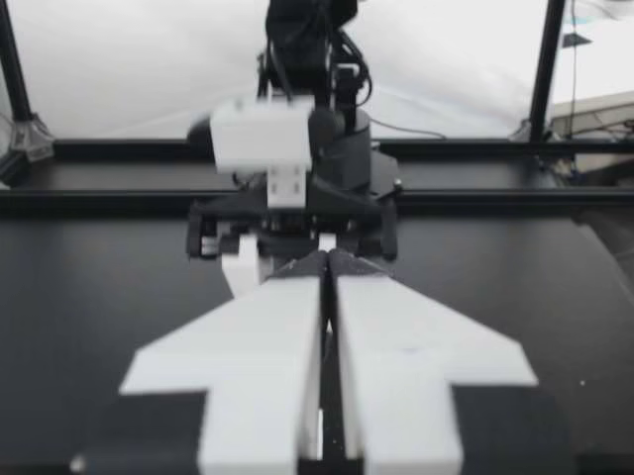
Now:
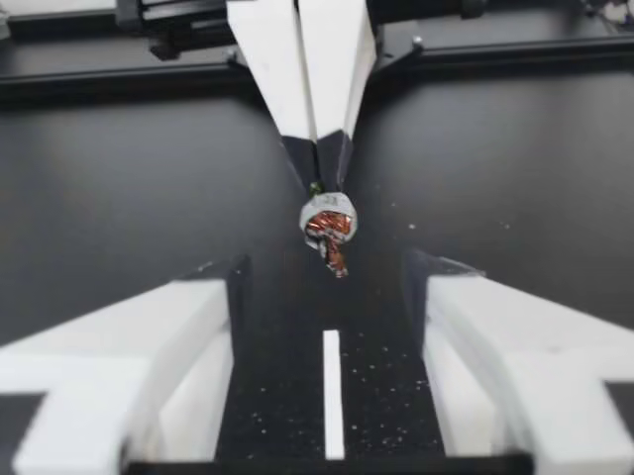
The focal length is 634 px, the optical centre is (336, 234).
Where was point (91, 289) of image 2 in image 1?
[118, 369]
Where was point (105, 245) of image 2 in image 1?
[131, 334]
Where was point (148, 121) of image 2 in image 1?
[169, 234]
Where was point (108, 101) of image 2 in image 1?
[135, 216]
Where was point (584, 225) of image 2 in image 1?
[528, 338]
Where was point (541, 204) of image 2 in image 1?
[493, 320]
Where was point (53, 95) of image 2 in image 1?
[89, 208]
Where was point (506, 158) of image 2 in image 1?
[467, 282]
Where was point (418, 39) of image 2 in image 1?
[398, 181]
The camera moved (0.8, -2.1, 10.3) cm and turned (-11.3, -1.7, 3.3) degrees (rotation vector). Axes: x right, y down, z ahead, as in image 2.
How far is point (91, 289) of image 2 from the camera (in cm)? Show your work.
In image 1: (118, 369)
Lens distortion: small
With the camera's turn undone = (118, 369) rotated by (11.3, 1.7, -3.3) degrees = (148, 253)
Disparity in x = 148 − 91 = 57 px
Pixels from centre = 148 − 336 = -188 px
Depth = (focal length × move right − pixels from centre × move ahead) / disparity = (634 × 0.8 − (-188) × 10.3) / 57 = (507.2 − (-1936.4)) / 57 = 2443.6 / 57 = 42.9 cm
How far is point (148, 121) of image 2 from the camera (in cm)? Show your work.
In image 1: (169, 234)
Lens distortion: small
With the camera's turn undone = (169, 234) rotated by (11.3, 1.7, -3.3) degrees = (183, 117)
Disparity in x = 183 − 148 = 35 px
Pixels from centre = 183 − 336 = -153 px
Depth = (focal length × move right − pixels from centre × move ahead) / disparity = (634 × 0.8 − (-153) × 10.3) / 35 = (507.2 − (-1575.9)) / 35 = 2083.1 / 35 = 59.5 cm
